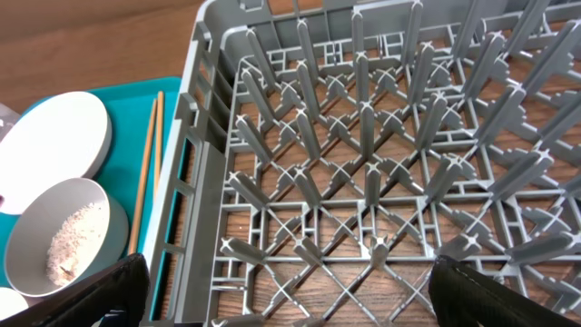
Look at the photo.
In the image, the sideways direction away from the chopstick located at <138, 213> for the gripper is right.
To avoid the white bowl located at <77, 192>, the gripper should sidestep right.
